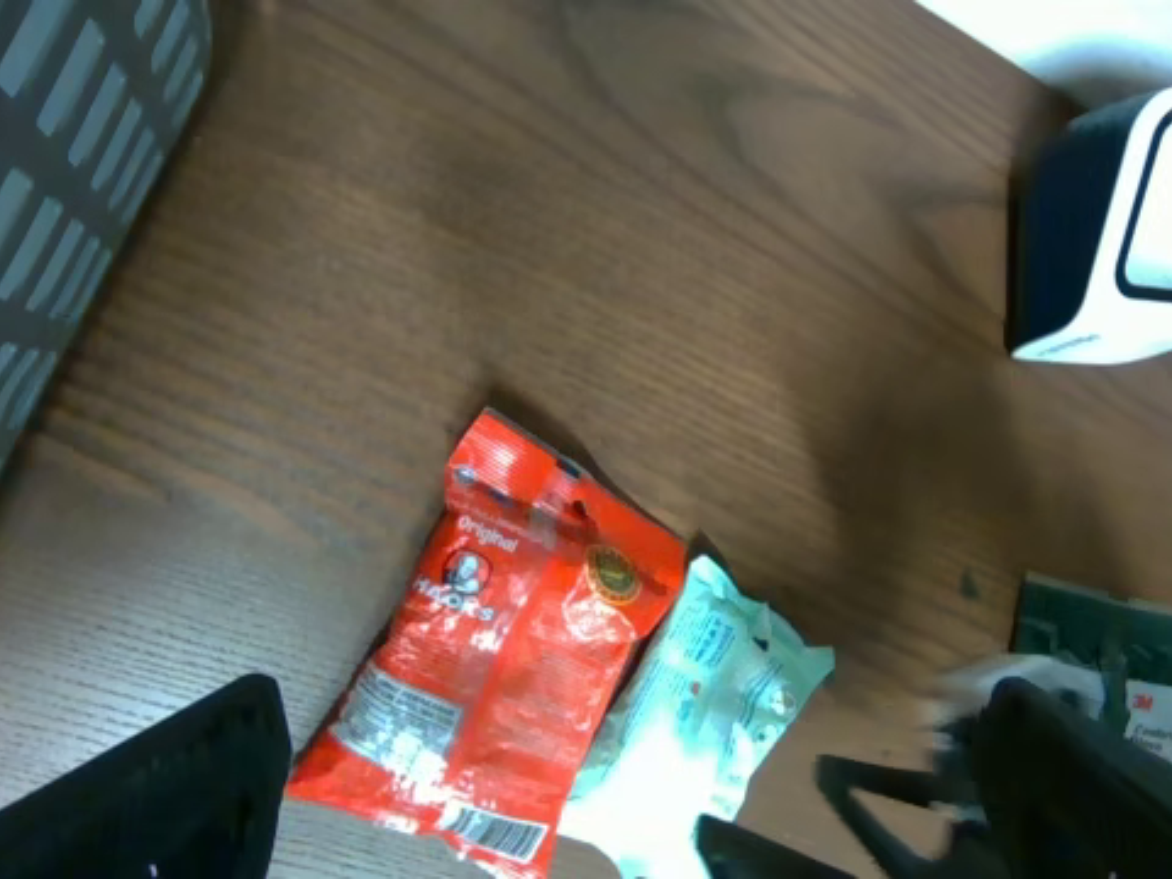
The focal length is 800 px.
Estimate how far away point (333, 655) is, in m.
0.317
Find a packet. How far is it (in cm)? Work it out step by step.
Position in the image: (443, 758)
Edge pixels: (402, 608), (605, 710)
Size in pixels = √((605 - 402)² + (710 - 608)²) = 227 px
Physical size ≈ 9.0 cm
Distance = focal length × physical size / size in pixels = 800 × 9.0 / 227 = 31.7 cm
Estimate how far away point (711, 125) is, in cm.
37.1
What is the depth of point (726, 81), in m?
0.373
